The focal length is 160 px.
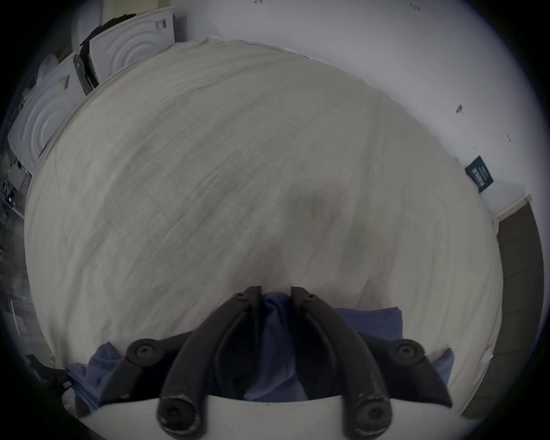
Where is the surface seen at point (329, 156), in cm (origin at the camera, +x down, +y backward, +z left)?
(-6.6, -15.7, -5.7)

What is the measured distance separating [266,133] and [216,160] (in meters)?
0.06

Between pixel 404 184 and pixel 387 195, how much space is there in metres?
0.05

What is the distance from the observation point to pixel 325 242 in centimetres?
12.1

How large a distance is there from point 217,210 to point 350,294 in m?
0.12

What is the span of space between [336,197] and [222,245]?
103mm

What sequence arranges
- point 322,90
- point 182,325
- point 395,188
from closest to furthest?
point 182,325 < point 395,188 < point 322,90

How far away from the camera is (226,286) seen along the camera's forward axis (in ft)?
0.33

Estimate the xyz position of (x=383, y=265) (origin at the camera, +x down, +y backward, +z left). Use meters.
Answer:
(0.040, -0.119, -0.096)

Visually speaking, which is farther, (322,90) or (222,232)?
(322,90)

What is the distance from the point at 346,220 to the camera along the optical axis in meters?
0.13

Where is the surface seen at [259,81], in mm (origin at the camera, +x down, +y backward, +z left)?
(-240, -214, 27)

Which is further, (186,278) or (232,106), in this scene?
(232,106)

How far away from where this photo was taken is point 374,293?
10.9cm

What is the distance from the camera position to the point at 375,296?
0.11 meters

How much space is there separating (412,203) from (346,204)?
0.11 meters

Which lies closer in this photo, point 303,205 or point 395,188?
point 303,205

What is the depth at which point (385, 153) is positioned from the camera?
0.596ft

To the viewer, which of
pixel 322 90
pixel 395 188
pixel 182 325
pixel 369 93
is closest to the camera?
pixel 182 325

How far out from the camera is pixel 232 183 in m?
0.13

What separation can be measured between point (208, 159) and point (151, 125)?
0.398 ft

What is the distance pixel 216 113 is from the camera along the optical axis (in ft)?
0.53

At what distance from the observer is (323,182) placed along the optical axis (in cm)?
14.2
